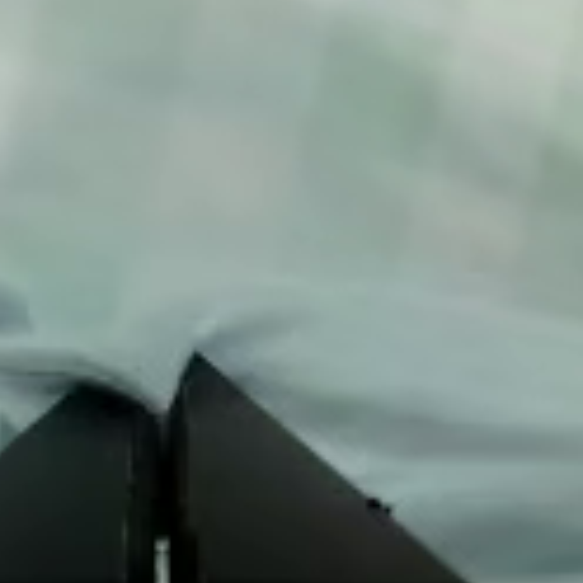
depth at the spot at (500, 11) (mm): 328
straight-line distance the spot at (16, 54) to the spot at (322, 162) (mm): 87
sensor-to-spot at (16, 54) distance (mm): 265
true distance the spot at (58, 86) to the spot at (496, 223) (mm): 133
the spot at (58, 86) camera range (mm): 270
